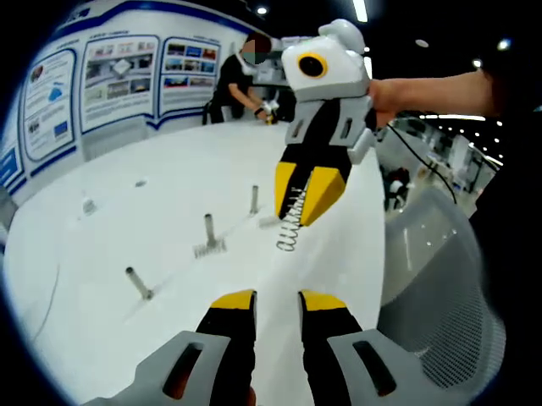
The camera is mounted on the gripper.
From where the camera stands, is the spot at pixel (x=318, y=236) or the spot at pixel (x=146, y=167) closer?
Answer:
Should be the spot at pixel (x=318, y=236).
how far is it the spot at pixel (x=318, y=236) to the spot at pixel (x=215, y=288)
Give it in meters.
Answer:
Estimated: 0.202 m.
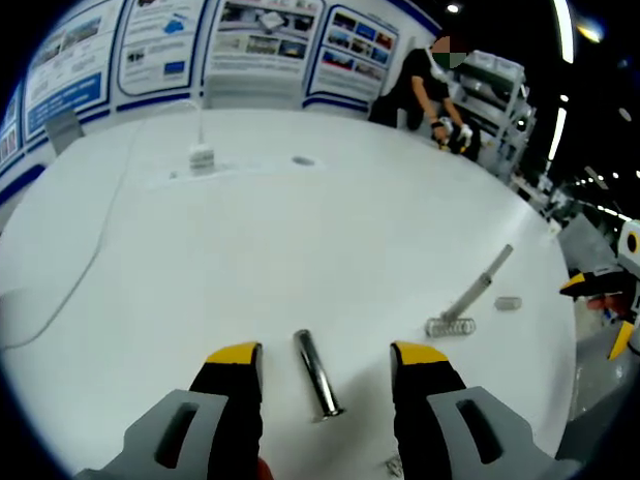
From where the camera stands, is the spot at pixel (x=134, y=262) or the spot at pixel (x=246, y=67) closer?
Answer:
Should be the spot at pixel (x=134, y=262).
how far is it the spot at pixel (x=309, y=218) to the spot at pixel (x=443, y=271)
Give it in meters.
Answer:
Estimated: 0.162 m.
